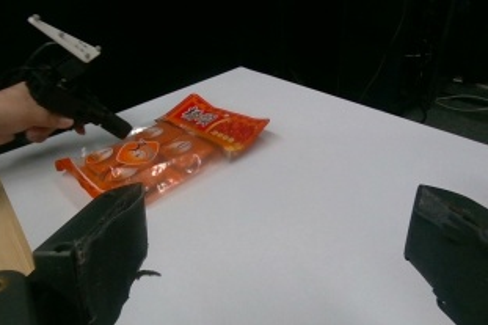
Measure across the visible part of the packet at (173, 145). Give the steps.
Real size: about 24.0 cm
Edge pixels: (85, 189), (239, 114)
Size in the image = sqrt((239 - 85)^2 + (189 - 114)^2) = 171 px
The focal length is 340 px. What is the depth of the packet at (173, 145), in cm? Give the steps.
Depth = focal length * real size / size in the image = 340 * 24.0 / 171 = 47.7 cm
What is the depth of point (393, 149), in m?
0.443
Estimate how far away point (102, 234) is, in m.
0.071
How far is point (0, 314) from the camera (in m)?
0.054
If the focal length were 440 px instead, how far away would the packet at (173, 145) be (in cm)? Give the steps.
Depth = focal length * real size / size in the image = 440 * 24.0 / 171 = 61.8 cm
